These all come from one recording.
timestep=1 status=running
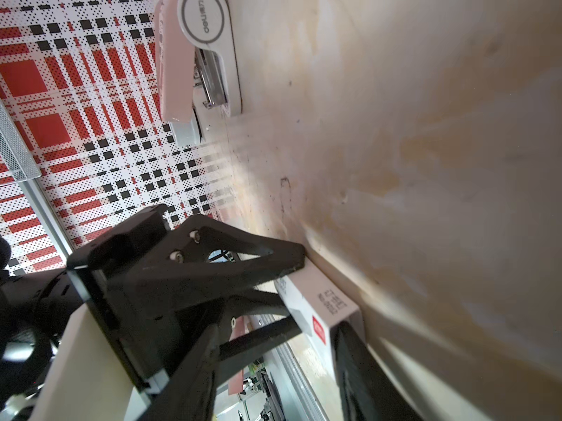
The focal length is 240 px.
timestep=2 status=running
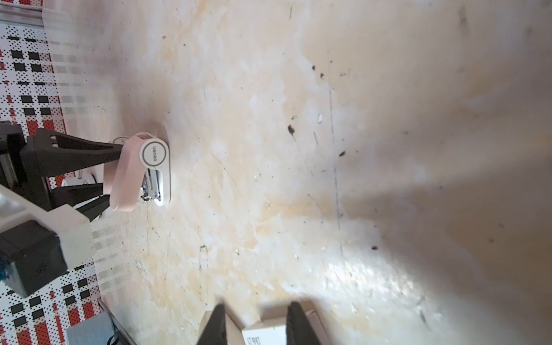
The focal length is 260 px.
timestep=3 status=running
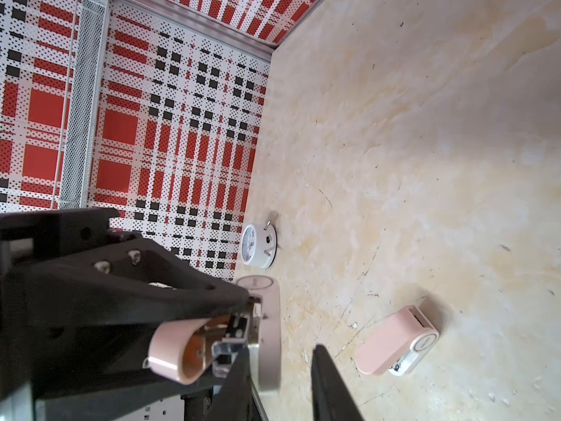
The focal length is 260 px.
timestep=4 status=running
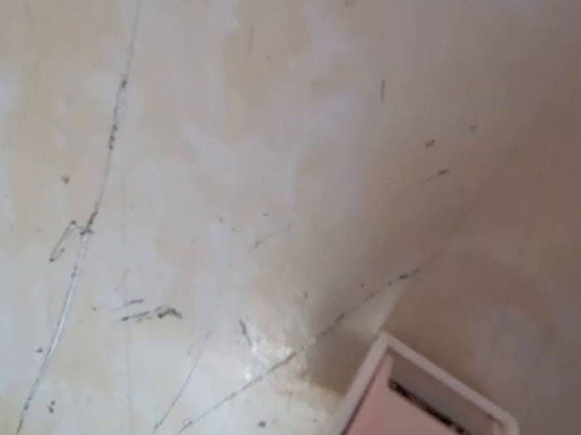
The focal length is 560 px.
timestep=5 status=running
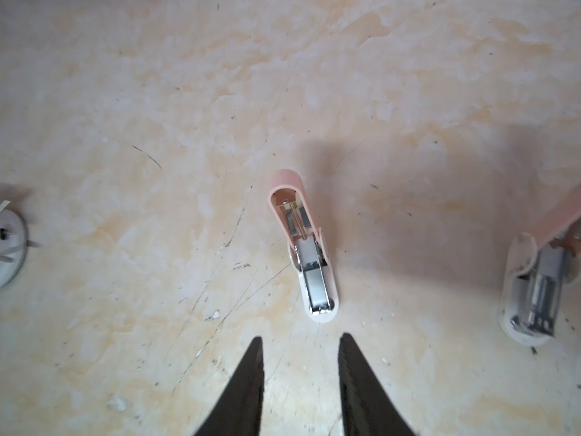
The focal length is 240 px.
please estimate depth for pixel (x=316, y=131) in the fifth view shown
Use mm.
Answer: Its depth is about 218 mm.
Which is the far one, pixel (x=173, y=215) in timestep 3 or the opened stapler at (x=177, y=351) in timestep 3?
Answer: My answer is pixel (x=173, y=215) in timestep 3.
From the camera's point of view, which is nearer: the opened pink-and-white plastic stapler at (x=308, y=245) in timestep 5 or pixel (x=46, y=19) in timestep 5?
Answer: The opened pink-and-white plastic stapler at (x=308, y=245) in timestep 5 is nearer the lens.
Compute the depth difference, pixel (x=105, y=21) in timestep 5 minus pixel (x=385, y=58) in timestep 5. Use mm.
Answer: 96 mm behind.
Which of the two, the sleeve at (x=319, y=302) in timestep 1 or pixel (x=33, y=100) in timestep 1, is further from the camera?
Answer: Pixel (x=33, y=100) in timestep 1 lies farther out.
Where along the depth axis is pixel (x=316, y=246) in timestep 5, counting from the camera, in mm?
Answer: Approximately 183 mm.
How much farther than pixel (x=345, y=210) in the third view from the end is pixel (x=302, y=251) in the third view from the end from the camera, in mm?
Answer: Just about 84 mm.
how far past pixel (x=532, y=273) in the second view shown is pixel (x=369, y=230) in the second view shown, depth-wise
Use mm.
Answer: I'd say 31 mm.
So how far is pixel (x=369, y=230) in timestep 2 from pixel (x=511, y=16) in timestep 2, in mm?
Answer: Roughly 75 mm.
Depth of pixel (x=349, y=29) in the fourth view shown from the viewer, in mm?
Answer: About 96 mm from the camera.
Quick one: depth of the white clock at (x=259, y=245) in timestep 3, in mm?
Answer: I'd say 511 mm.
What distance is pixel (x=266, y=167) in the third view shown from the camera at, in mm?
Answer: Approximately 641 mm.
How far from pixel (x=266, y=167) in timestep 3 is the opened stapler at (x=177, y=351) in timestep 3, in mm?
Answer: Straight line: 562 mm.
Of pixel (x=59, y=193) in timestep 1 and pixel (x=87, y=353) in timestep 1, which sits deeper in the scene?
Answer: Pixel (x=59, y=193) in timestep 1.
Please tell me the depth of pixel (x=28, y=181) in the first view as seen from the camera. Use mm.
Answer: 563 mm.
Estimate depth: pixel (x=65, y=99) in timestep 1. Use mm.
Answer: It's roughly 577 mm from the lens.
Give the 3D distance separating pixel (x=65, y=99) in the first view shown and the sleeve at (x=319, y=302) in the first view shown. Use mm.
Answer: Estimated: 800 mm.
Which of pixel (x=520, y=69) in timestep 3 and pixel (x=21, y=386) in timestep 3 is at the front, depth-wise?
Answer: Should be pixel (x=21, y=386) in timestep 3.
